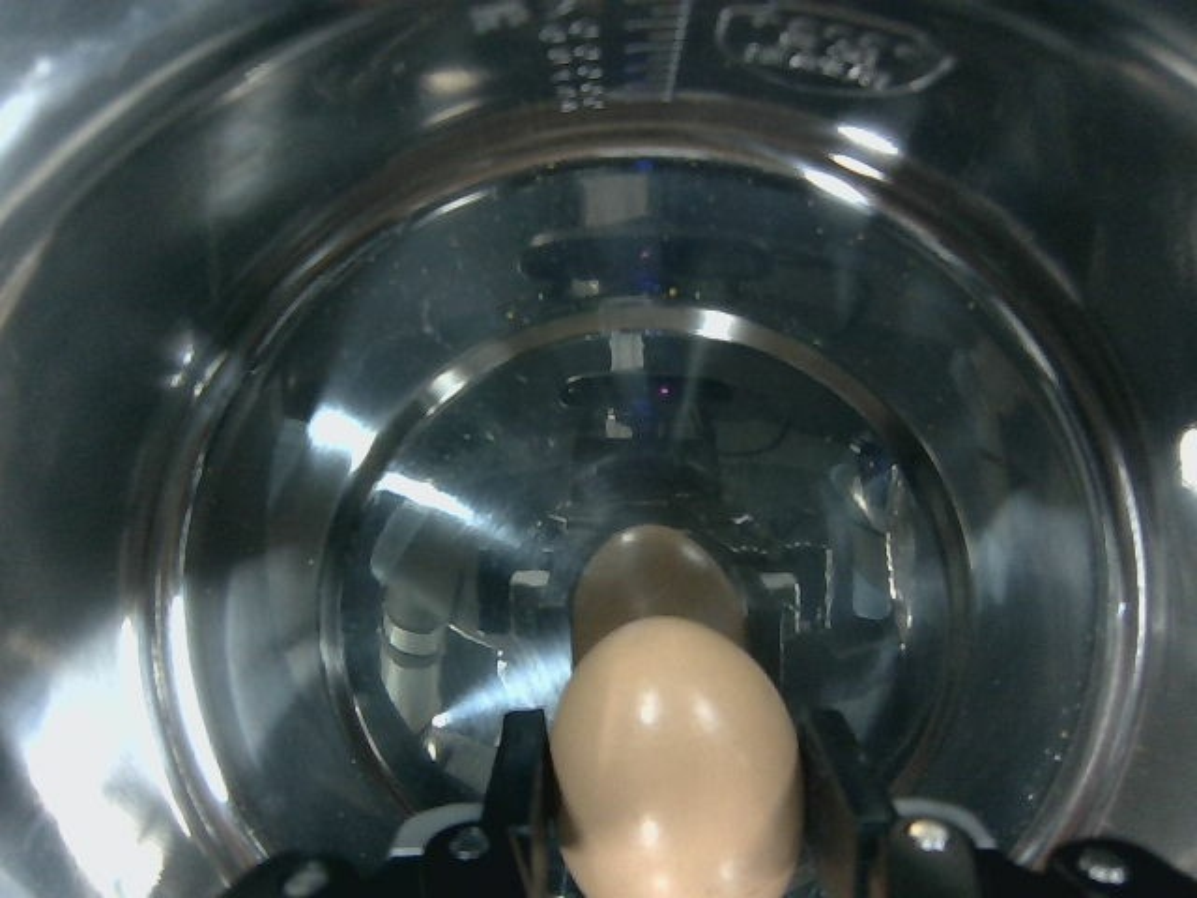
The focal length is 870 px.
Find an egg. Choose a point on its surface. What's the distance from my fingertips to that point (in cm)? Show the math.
Where the fingertips would meet: at (670, 763), depth ≈ 16.0 cm
Egg: at (670, 739), depth ≈ 12.4 cm
Ahead = object depth - fingertip depth = 12.4 - 16.0 = -3.6 cm
Right of the fingertips ≈ -0.3 cm
Down from the fingertips ≈ -1.6 cm
Straight-line distance = √(ahead² + right² + down²) = √((-3.6)² + (-0.3)² + (-1.6)²) = 4.0 cm
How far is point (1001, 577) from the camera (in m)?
0.173
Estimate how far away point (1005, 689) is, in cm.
17.4
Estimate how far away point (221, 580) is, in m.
0.169
